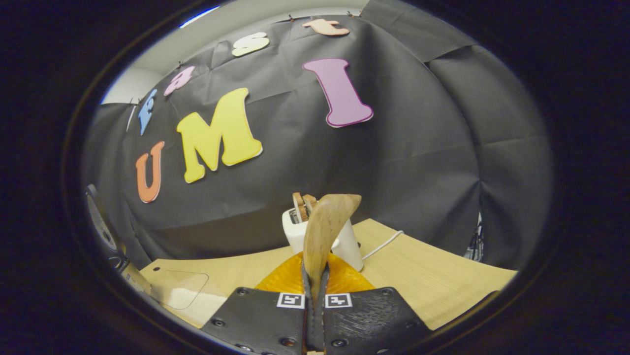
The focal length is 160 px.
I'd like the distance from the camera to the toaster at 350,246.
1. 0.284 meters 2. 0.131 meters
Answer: 1
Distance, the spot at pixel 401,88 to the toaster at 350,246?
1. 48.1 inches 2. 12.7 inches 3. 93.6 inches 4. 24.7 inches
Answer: 4
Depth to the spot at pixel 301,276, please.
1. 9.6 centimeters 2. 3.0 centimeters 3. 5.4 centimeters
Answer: 1
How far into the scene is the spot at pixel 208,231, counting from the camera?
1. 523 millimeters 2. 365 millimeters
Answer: 1
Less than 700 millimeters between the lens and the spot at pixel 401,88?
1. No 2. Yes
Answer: 2
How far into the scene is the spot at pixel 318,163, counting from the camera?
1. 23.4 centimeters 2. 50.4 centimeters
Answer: 2
